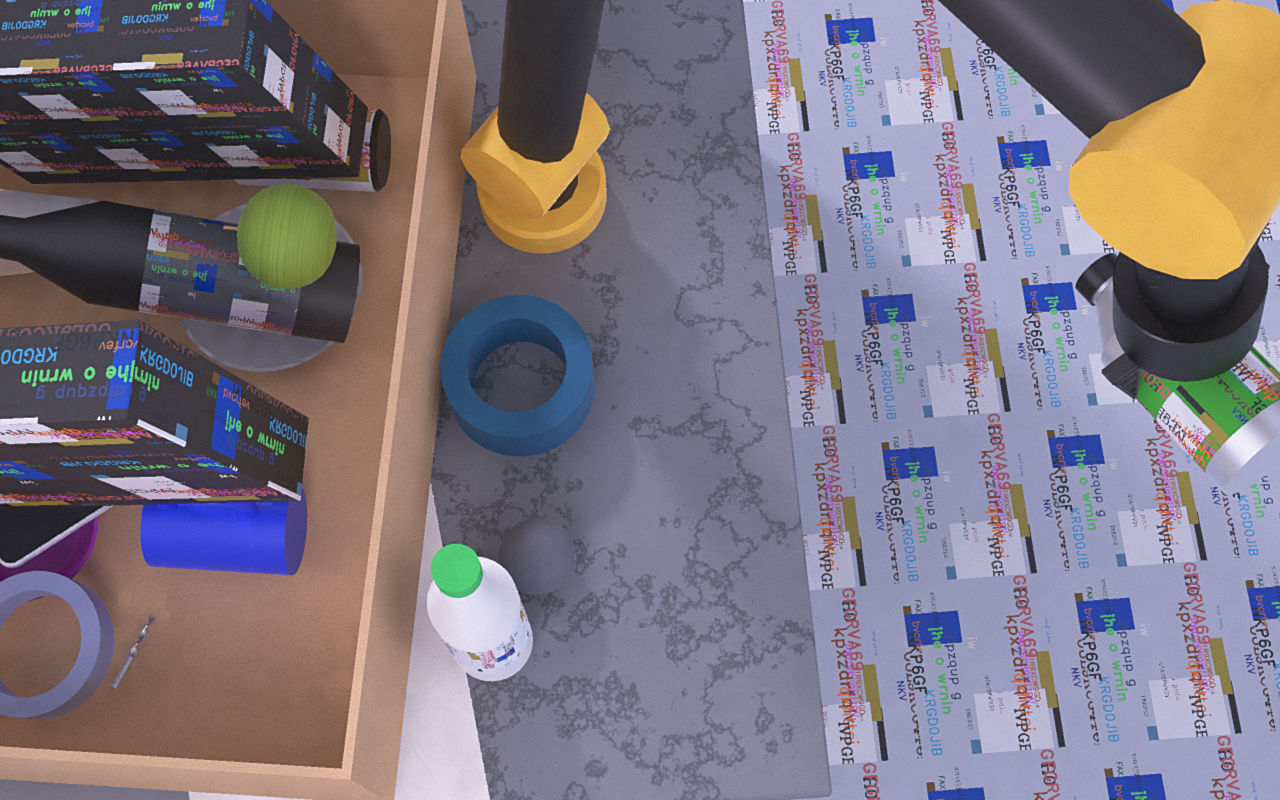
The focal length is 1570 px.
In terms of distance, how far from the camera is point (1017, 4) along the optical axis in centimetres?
64.0

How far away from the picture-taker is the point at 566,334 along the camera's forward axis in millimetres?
1202

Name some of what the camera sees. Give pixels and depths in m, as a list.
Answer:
- ball (537, 555): 1.136 m

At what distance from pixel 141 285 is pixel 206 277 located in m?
0.04

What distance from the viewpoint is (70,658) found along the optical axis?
1.17 meters

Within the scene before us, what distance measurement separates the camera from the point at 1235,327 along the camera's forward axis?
0.77 m

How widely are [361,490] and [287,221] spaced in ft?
0.76

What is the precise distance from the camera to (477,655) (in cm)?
106.1

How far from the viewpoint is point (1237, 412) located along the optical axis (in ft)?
2.73

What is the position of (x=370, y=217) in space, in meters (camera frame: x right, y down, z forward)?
(-0.220, -0.149, 1.284)

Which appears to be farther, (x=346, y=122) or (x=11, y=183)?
(x=11, y=183)

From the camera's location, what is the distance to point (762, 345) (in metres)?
1.25

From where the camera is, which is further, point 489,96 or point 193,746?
point 489,96

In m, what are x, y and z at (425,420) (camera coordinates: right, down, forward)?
(-0.160, 0.015, 1.172)

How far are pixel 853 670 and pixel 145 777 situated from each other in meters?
1.07

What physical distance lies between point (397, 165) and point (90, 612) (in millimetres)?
434

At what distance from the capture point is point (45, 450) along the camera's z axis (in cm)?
95.8

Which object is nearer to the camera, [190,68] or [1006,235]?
[190,68]
